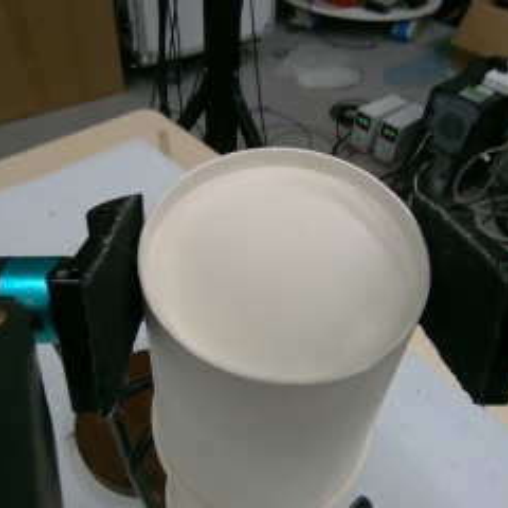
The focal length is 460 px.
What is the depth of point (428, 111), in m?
1.43
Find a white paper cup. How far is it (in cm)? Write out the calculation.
Pixel: (284, 261)
Edge pixels: (149, 328), (413, 328)
Span in the image = 413 - 149 = 264 px
Actual span ~ 4.9 cm
Depth = focal length * actual span / span in the image = 460 * 4.9 / 264 = 8.5 cm
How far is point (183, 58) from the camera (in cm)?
216.4
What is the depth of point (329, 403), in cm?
8.4
